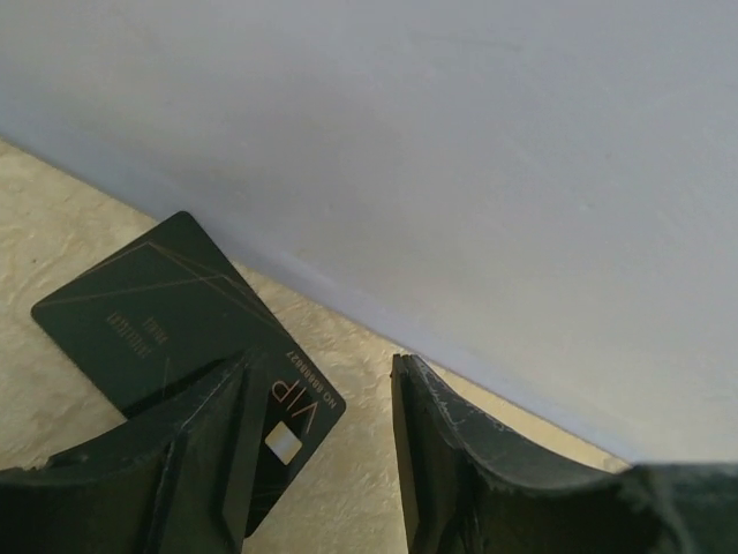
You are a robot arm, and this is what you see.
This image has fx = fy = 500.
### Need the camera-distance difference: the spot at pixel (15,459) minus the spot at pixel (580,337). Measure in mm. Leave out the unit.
-60

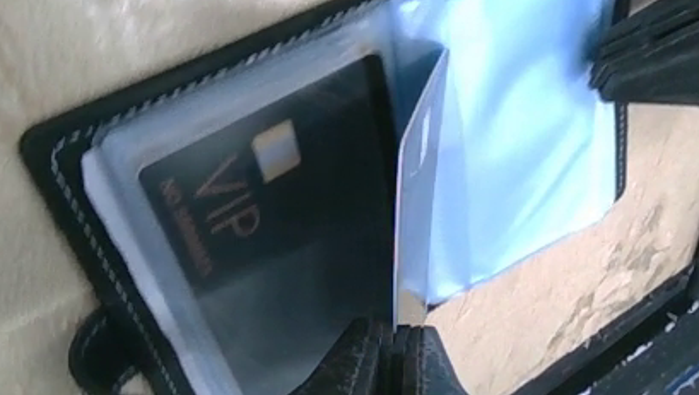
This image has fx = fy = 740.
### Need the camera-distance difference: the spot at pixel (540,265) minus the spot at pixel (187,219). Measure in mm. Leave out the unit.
105

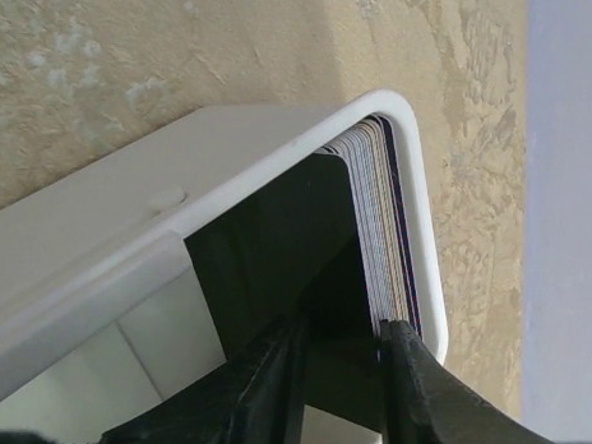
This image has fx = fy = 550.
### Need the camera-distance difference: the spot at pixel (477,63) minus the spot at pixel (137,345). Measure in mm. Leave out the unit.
101

